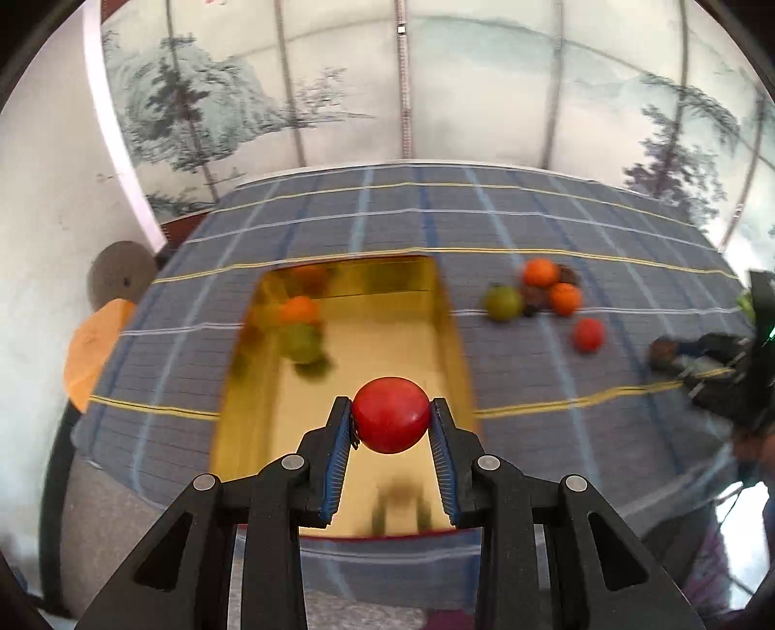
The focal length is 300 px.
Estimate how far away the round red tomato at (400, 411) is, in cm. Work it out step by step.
Real size ≈ 2.9 cm
Endpoints: (356, 425), (429, 402)
Size in pixels = √((429 − 356)² + (425 − 402)²) = 77 px
Depth = focal length × real size / size in pixels = 300 × 2.9 / 77 = 11.3 cm
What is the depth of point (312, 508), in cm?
6.1
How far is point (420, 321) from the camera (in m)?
0.290
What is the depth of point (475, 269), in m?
0.337
